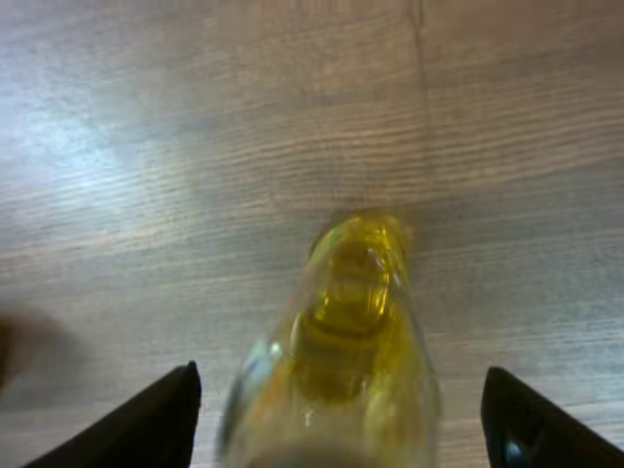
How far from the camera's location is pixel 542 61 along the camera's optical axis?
172 millimetres

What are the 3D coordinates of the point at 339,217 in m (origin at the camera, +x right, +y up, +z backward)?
(0.014, 0.008, -0.201)

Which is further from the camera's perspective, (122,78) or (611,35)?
(122,78)

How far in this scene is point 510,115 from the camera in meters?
0.179

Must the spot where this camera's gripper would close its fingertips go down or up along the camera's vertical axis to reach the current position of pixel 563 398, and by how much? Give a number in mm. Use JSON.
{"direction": "down", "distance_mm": 49}

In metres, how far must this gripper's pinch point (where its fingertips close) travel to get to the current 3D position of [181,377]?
0.034

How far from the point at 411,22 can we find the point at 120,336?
213 millimetres

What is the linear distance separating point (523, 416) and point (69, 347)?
0.242 m

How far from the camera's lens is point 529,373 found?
0.203m

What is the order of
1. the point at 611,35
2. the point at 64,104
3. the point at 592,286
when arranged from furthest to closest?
the point at 64,104, the point at 592,286, the point at 611,35

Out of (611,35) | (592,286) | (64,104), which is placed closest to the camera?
(611,35)

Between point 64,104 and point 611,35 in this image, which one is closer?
point 611,35

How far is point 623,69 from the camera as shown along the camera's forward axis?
0.550 ft

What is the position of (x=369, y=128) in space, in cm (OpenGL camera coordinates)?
(2.6, 4.8, -18.9)

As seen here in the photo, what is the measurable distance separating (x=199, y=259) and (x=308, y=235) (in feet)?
0.188

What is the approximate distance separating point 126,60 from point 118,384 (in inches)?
6.70

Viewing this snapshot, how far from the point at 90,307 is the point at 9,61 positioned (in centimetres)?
12.6

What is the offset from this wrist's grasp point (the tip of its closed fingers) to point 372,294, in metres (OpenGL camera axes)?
(0.022, 0.007, -0.101)

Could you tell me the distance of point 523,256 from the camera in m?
0.191

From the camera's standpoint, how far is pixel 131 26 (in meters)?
0.196

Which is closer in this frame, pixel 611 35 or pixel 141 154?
pixel 611 35

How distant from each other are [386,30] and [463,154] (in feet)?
0.208

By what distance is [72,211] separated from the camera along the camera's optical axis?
8.73 inches

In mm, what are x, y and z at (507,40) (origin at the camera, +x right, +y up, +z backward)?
(83, 82, -173)

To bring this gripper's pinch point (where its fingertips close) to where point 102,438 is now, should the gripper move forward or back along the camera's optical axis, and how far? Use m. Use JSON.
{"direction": "back", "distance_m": 0.031}

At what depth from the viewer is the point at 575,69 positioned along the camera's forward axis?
6.72 inches

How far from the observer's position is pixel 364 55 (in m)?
0.183
